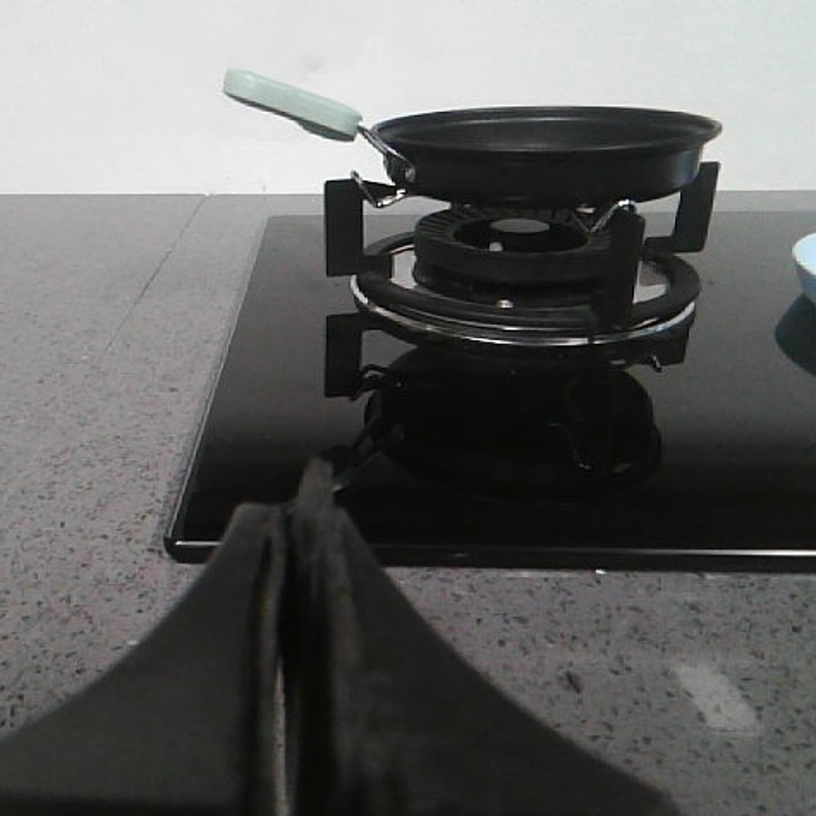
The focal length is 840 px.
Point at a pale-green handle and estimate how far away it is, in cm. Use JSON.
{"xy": [291, 102], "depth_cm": 36.6}
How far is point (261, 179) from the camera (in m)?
0.71
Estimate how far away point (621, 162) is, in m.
0.35
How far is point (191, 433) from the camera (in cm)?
32.3
